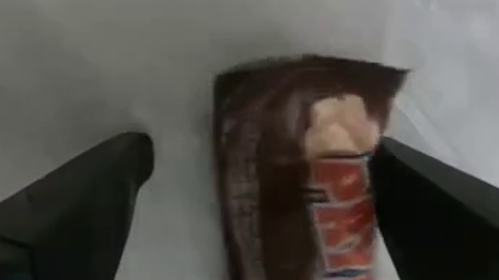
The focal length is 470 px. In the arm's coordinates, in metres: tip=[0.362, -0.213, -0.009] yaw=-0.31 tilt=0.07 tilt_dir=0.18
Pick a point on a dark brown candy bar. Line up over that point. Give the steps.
Dark brown candy bar: at (304, 215)
Spot straight below the gripper: (255, 150)
Error right in the image ≈ 0.008 m
Error up in the image ≈ -0.005 m
Image right, in the arm's axes = (cos(yaw), sin(yaw)) = (cos(-0.31), sin(-0.31)) = (0.952, -0.305)
Image up, in the arm's axes = (-sin(yaw), cos(yaw)) = (0.305, 0.952)
Move = error right × image right + error up × image up = 0.008 × (0.952, -0.305) + (-0.005) × (0.305, 0.952) = (0.006, -0.007) m
Target = tip + move = (0.362, -0.213) + (0.006, -0.007) = (0.368, -0.220) m
Length of the move = √(0.006² + (-0.007)²) = 0.009 m
Lined up to begin with (within 0.02 m)? 0.009 < 0.02, so yes
